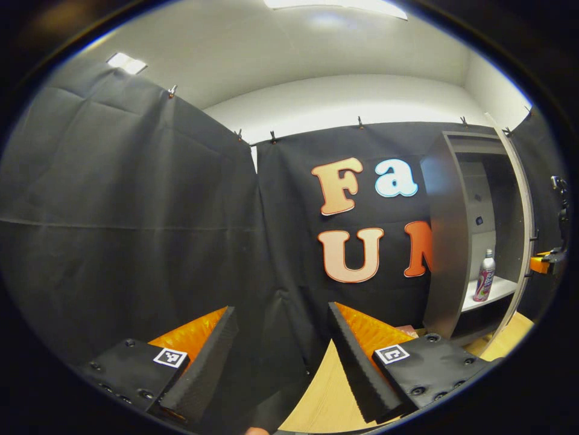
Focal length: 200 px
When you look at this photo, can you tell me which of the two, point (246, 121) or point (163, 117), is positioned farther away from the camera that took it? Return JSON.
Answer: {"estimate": "point (246, 121)"}
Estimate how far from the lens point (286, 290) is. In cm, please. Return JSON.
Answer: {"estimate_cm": 104.4}
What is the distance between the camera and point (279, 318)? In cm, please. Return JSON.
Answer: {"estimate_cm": 95.3}
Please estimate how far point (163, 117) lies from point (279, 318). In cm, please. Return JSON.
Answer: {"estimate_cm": 120.9}
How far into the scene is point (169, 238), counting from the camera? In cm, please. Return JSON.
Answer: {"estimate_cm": 49.2}
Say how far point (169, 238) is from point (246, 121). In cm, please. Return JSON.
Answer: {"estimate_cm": 175.8}
